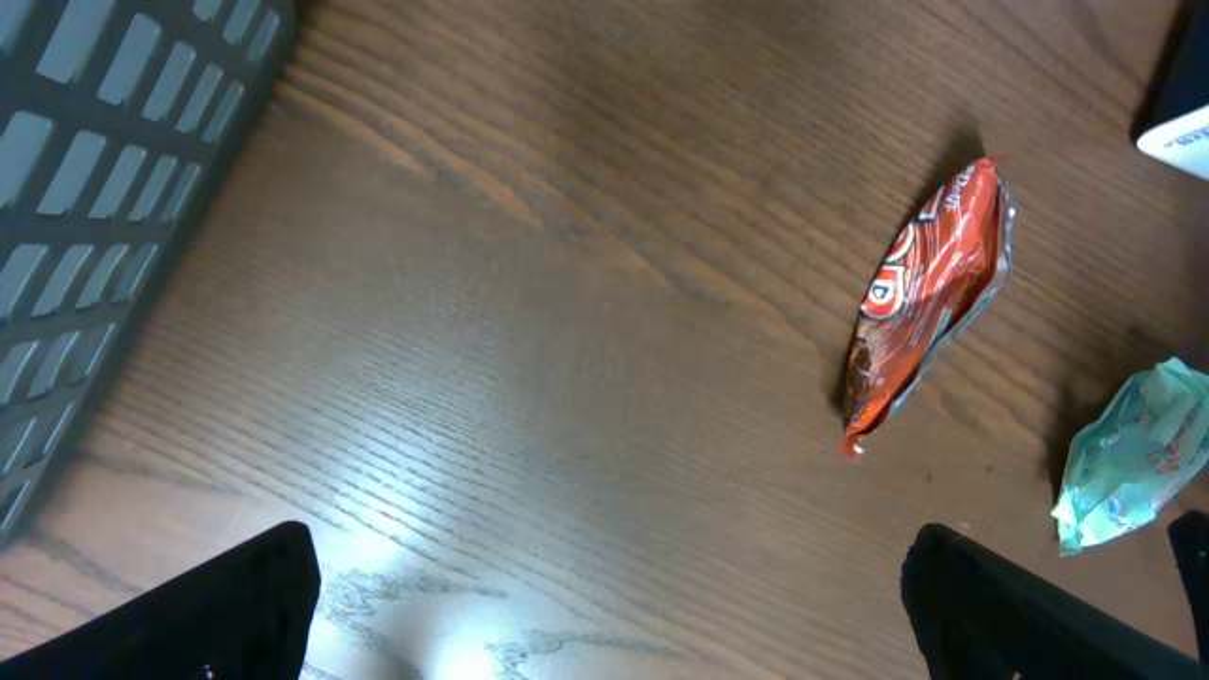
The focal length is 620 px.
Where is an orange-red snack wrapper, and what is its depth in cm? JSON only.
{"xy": [941, 272], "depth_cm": 31.4}
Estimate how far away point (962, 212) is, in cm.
30.7
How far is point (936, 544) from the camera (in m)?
0.09
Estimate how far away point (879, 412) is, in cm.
31.3
